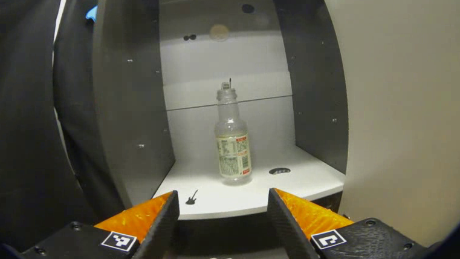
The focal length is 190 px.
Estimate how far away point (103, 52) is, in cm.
21.2
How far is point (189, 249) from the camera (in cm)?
35.3
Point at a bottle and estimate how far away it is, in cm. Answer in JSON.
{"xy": [235, 167], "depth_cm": 33.6}
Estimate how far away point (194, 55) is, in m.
0.516
